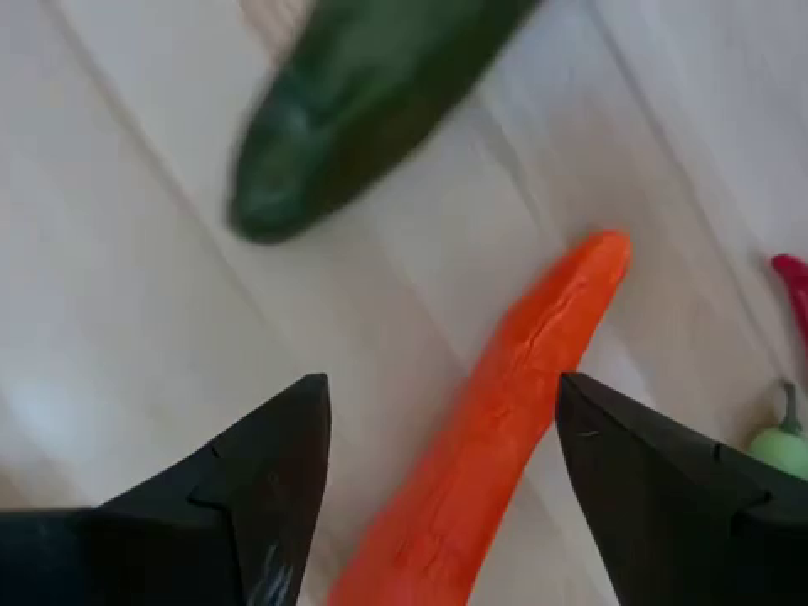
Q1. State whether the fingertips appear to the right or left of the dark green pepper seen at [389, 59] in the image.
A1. Right

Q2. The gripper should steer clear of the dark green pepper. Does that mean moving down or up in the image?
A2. Down

